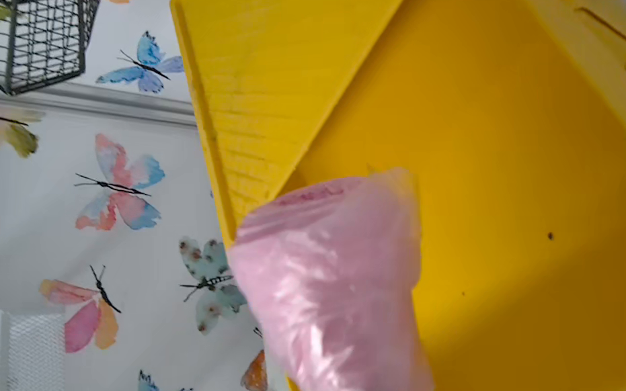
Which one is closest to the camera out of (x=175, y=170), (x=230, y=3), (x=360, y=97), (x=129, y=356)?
(x=360, y=97)

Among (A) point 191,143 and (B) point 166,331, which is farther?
(A) point 191,143

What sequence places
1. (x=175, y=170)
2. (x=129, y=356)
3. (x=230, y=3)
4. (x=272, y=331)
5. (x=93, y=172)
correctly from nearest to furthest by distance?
(x=272, y=331), (x=230, y=3), (x=129, y=356), (x=93, y=172), (x=175, y=170)

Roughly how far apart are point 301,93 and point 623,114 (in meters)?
0.12

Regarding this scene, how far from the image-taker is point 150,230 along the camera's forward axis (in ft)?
2.47

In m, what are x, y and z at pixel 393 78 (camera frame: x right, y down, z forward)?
(0.033, -0.044, 0.179)

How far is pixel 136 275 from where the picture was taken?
723mm

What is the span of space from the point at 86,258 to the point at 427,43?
0.66m

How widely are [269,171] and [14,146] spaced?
620 millimetres

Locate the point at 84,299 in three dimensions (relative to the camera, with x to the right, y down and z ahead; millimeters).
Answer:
(-317, 139, 682)

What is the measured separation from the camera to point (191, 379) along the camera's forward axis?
0.71 metres

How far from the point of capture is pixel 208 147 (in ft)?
0.90

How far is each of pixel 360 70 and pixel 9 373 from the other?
477mm

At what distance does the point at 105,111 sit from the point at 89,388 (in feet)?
1.25

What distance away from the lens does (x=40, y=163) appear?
70.5 centimetres

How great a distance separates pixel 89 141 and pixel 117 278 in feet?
0.66

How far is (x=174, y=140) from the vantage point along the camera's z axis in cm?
80.9

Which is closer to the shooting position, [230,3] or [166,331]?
[230,3]

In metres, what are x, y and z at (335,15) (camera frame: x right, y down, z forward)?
(0.010, -0.065, 0.176)

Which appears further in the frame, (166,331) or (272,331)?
(166,331)

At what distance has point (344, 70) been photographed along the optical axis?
16.9 cm

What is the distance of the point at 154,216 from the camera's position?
0.76m

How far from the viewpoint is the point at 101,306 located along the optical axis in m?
0.69
